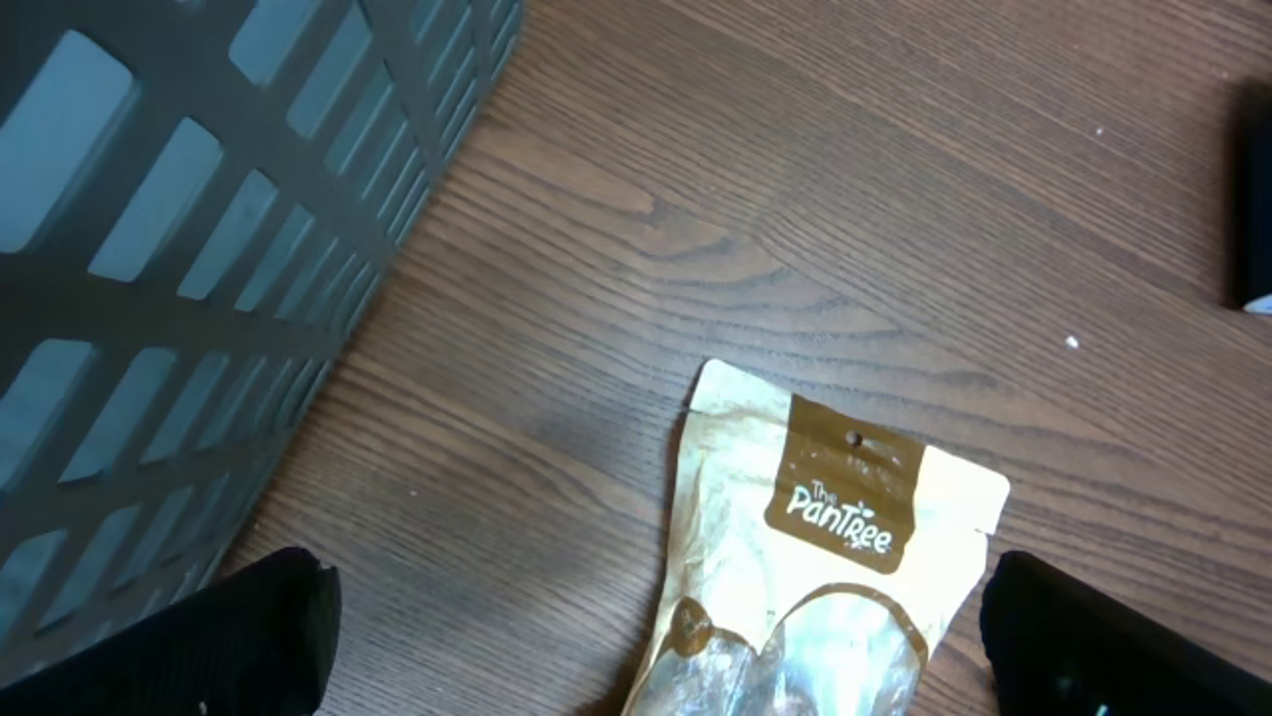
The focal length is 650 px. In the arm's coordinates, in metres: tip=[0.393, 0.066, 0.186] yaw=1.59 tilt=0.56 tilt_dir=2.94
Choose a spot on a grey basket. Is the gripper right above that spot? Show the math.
Grey basket: at (231, 130)
Where the gripper would land: (578, 473)
Error right in the picture ~ -0.070 m
Error up in the picture ~ 0.074 m
Picture right, in the arm's axes = (cos(yaw), sin(yaw)) = (cos(1.59), sin(1.59)) = (-0.019, 1.000)
Picture up, in the arm's axes = (-sin(yaw), cos(yaw)) = (-1.000, -0.019)
Move = error right * picture right + error up * picture up = -0.070 * (-0.019, 1.000) + 0.074 * (-1.000, -0.019) = (-0.073, -0.071) m
Goal = tip + move = (0.393, 0.066) + (-0.073, -0.071) = (0.320, -0.005) m
Length of the move = sqrt((-0.073)**2 + (-0.071)**2) = 0.102 m
Lined up (within 0.02 m)? 0.102 >= 0.02, so no
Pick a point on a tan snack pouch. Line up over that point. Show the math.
Tan snack pouch: at (837, 518)
Where the gripper would land: (578, 473)
Error right in the picture ~ 0.111 m
Error up in the picture ~ -0.018 m
Picture right, in the arm's axes = (cos(yaw), sin(yaw)) = (cos(1.59), sin(1.59)) = (-0.019, 1.000)
Picture up, in the arm's axes = (-sin(yaw), cos(yaw)) = (-1.000, -0.019)
Move = error right * picture right + error up * picture up = 0.111 * (-0.019, 1.000) + (-0.018) * (-1.000, -0.019) = (0.016, 0.111) m
Goal = tip + move = (0.393, 0.066) + (0.016, 0.111) = (0.409, 0.177) m
Length of the move = sqrt(0.016**2 + 0.111**2) = 0.112 m
Lined up to begin with (within 0.02 m)? 0.112 >= 0.02, so no
